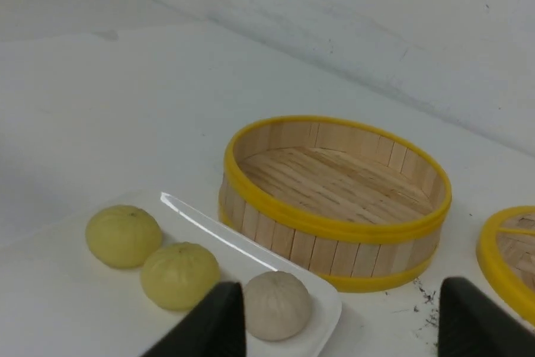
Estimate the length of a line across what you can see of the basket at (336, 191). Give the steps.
Actual size ≈ 22.6 cm
Edges: (234, 135), (434, 251)
Size in the image = √((434 − 234)² + (251 − 135)²) = 231 px
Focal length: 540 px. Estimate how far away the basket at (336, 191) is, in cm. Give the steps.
Depth = focal length × actual size ÷ size in the image = 540 × 22.6 ÷ 231 = 52.8 cm
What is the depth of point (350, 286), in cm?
45.5
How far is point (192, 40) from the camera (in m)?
1.02
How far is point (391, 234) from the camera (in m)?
0.44
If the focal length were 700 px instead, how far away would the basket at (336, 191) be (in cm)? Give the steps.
Depth = focal length × actual size ÷ size in the image = 700 × 22.6 ÷ 231 = 68.5 cm
